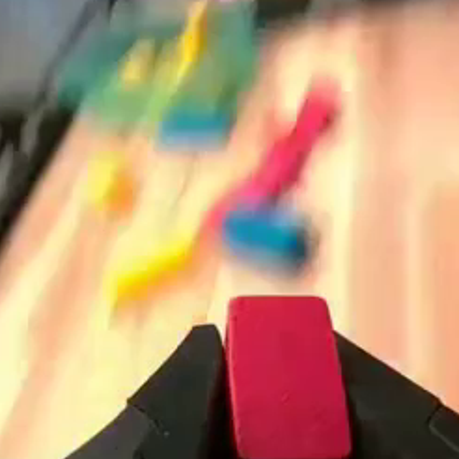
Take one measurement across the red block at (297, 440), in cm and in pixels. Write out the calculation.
Actual span ~ 1.4 cm
Endpoints: (233, 438), (348, 443)
Apparent span = sqrt((348 - 233)**2 + (443 - 438)**2) = 115 px
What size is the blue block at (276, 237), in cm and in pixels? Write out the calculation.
Actual span ~ 6.1 cm
Endpoints: (225, 225), (308, 245)
Apparent span = sqrt((308 - 225)**2 + (245 - 225)**2) = 85 px
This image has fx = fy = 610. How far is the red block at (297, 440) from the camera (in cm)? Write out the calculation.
Depth = focal length * actual span / apparent span = 610 * 1.4 / 115 = 7.4 cm
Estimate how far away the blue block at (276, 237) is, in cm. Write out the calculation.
Depth = focal length * actual span / apparent span = 610 * 6.1 / 85 = 43.8 cm
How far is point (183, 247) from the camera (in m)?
0.462
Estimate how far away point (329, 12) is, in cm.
64.6
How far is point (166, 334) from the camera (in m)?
0.419
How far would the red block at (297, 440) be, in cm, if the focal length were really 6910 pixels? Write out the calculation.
Depth = focal length * actual span / apparent span = 6910 * 1.4 / 115 = 84.1 cm
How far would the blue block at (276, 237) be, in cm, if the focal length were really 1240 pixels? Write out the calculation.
Depth = focal length * actual span / apparent span = 1240 * 6.1 / 85 = 89.0 cm
